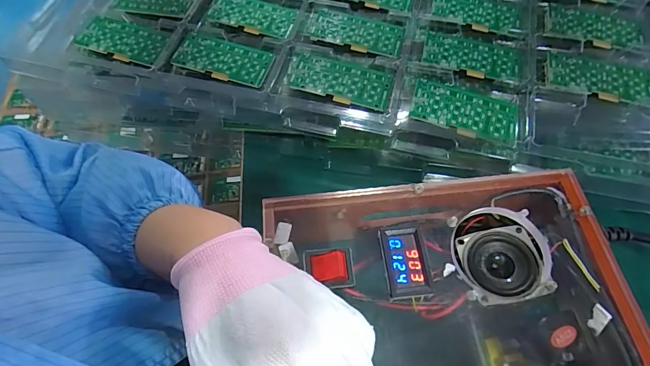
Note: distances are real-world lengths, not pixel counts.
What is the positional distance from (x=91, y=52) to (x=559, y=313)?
0.492m

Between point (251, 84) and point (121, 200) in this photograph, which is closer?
point (121, 200)

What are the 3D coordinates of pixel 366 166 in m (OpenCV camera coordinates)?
(0.043, -0.017, 0.386)

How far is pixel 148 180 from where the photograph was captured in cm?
27.3

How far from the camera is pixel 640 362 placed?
8.79 inches

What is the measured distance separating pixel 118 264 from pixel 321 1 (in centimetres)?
33.4

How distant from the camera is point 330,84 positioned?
35.6 centimetres

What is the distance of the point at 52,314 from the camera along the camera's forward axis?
0.183 metres

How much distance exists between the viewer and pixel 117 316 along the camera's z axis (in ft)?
0.710

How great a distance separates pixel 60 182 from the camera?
275 millimetres

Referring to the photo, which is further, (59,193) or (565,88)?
(565,88)

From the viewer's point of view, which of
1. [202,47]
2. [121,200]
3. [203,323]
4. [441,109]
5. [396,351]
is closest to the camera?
[203,323]

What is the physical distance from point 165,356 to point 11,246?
108 mm

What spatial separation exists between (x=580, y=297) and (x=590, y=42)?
0.865 ft

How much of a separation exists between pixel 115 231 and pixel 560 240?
1.027 feet

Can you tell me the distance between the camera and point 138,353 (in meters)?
0.217

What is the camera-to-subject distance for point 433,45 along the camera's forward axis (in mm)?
371

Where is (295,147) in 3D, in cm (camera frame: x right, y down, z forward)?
(-3.2, -3.8, 39.3)

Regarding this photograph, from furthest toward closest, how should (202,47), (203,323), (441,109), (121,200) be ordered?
(202,47) → (441,109) → (121,200) → (203,323)

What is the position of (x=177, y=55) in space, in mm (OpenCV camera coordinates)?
(-149, -129, 372)

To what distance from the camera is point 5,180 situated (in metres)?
0.223

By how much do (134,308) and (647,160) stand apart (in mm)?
451

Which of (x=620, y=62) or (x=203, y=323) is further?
(x=620, y=62)
